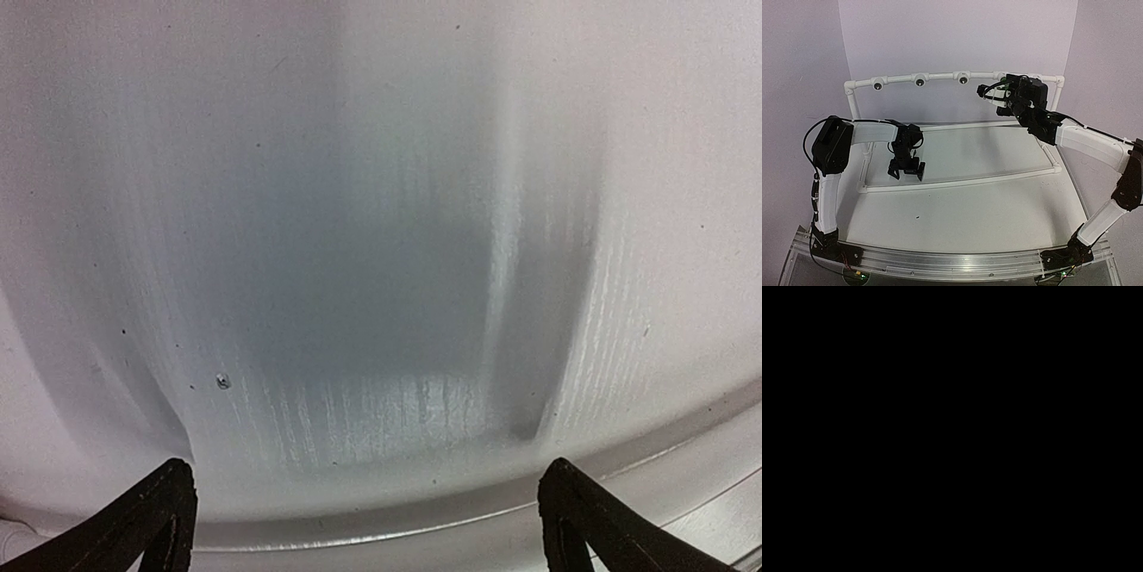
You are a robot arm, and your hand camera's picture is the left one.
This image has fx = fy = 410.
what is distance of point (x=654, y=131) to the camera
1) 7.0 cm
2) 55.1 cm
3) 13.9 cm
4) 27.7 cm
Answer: 1)
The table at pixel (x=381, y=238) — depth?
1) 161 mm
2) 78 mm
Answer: 2)
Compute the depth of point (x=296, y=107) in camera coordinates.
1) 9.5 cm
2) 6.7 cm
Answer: 2)
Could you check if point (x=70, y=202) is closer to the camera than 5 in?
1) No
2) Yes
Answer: 2)
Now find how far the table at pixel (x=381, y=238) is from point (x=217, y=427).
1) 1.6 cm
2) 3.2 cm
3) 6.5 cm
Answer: 3)
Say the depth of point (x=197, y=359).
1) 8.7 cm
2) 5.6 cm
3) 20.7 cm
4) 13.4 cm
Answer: 1)
